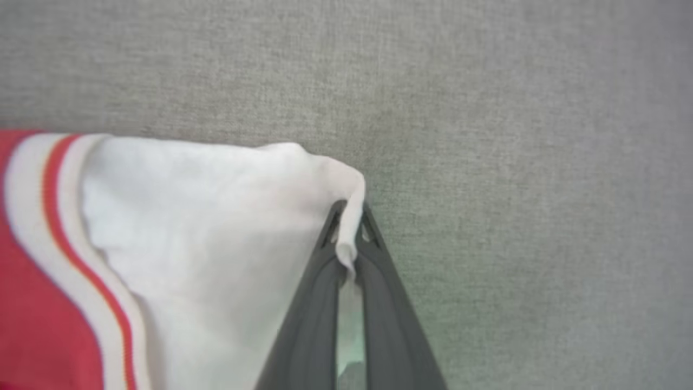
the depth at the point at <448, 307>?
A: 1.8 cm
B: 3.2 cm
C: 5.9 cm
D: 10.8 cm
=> D: 10.8 cm
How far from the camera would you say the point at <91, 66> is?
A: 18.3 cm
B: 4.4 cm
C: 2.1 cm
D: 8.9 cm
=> D: 8.9 cm
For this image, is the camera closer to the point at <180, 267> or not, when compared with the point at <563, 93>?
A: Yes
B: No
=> A: Yes
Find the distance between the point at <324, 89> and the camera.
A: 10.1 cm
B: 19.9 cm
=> A: 10.1 cm
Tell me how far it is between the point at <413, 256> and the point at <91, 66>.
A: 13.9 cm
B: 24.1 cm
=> A: 13.9 cm
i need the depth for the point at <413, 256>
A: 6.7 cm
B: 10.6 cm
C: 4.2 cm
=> B: 10.6 cm
